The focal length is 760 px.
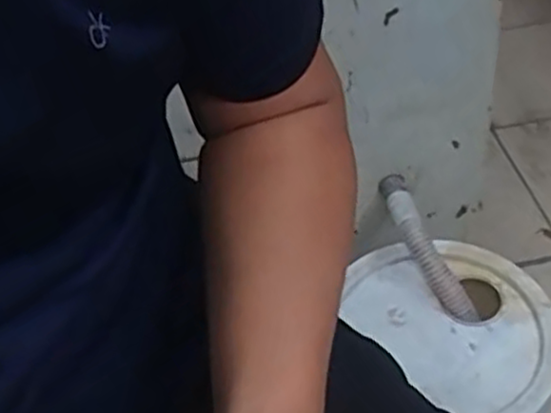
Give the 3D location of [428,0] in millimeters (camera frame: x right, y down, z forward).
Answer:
(172, -232, 846)

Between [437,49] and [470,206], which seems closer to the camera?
[437,49]

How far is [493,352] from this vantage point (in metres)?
0.906

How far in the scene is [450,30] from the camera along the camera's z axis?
87.8 centimetres

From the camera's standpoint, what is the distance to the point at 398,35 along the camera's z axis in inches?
34.82

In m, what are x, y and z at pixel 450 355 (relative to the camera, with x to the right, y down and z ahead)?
(0.215, 0.183, 0.925)

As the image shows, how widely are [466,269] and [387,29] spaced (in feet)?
1.116

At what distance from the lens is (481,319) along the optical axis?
94.6 cm

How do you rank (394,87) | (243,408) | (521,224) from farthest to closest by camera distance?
(521,224) > (394,87) > (243,408)

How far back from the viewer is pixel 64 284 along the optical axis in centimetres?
35.6

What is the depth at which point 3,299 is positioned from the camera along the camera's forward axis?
337 mm

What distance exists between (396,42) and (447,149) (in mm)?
192

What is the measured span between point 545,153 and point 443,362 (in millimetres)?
829

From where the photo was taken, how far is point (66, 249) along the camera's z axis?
0.345 meters

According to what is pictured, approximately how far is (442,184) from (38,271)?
2.585 feet

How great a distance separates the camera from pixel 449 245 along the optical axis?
100.7cm

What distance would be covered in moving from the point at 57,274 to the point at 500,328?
708mm

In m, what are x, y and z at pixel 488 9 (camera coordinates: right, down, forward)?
(0.247, -0.229, 0.866)

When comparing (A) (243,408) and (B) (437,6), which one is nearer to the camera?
(A) (243,408)

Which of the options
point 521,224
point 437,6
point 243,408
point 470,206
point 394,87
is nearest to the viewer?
point 243,408

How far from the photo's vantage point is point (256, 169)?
1.294 feet

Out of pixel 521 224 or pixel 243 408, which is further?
pixel 521 224

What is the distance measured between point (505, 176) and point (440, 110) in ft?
2.283
